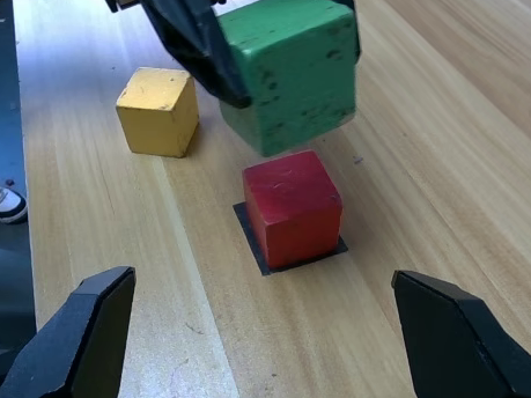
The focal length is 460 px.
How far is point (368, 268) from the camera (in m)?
0.242
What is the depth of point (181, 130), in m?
0.295
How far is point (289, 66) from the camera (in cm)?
15.2
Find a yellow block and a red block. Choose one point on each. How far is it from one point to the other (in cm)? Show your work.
Yellow block: pixel (156, 105), depth ≈ 28.0 cm
Red block: pixel (293, 199), depth ≈ 22.4 cm
Gap in the image plane ≈ 10.0 cm
Depth gap = 28.0 - 22.4 = 5.6 cm
Distance = sqrt(gap in the image plane^2 + depth gap^2) = sqrt(10.0^2 + 5.6^2) = 11.5 cm
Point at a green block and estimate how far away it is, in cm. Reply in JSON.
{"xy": [293, 39], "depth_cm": 14.7}
